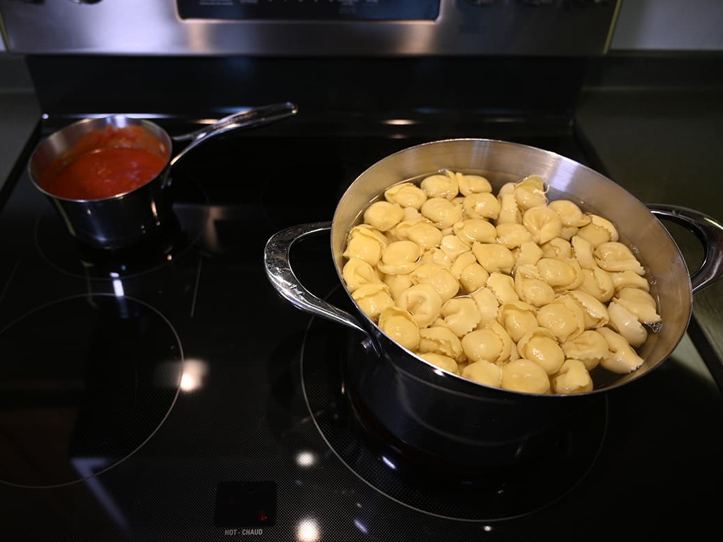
I'd like the distance from the camera to the small stainless steel saucepan.
a) 219.8 centimetres b) 96.5 centimetres c) 63.9 centimetres d) 145.6 centimetres
c
I'd like the distance from the camera to pixel [74, 100].
a) 266.8 centimetres b) 79.3 centimetres c) 145.5 centimetres
b
I'd like the distance from the camera to pixel [160, 334].
a) 61.4 centimetres b) 33.4 centimetres
a
